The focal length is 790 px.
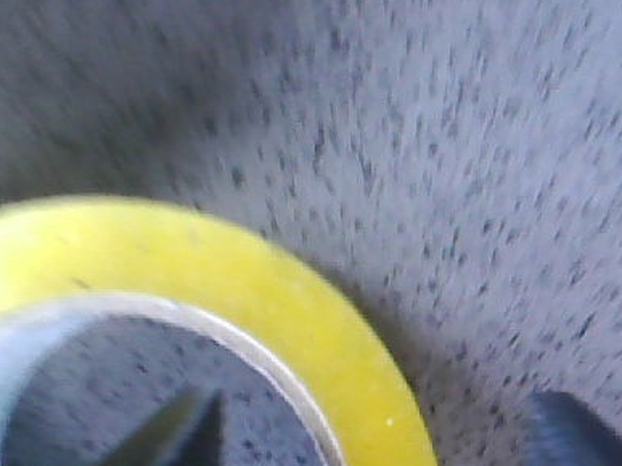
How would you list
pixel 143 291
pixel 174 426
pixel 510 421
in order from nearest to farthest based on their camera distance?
pixel 174 426 → pixel 143 291 → pixel 510 421

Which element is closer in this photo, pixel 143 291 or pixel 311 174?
pixel 143 291

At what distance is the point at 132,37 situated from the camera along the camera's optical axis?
0.565ft

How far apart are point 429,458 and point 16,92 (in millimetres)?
113

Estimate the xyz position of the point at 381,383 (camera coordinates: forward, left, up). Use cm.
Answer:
(13.3, -1.2, -2.5)

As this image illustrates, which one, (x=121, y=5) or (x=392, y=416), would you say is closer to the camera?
(x=392, y=416)

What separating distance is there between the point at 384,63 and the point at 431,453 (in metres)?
0.084

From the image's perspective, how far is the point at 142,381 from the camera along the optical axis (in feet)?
0.566

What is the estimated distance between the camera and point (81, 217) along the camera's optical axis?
0.130 metres

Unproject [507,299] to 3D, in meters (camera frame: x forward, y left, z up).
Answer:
(0.171, -0.043, -0.015)

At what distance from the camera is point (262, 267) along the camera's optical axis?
0.131 metres

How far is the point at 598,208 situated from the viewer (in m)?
0.171

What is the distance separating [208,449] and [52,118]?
0.278ft

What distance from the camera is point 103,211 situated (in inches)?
5.12

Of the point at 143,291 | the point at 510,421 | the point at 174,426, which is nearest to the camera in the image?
the point at 174,426

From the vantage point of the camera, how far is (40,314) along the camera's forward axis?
0.439ft

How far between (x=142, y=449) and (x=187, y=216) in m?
0.044

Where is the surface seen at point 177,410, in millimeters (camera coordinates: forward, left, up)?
(109, 18, -24)

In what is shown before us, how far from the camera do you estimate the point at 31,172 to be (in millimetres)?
173

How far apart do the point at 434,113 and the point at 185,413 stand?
91mm

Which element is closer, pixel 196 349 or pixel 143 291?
pixel 143 291

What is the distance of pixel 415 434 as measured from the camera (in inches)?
5.25

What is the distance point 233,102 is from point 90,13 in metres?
0.034
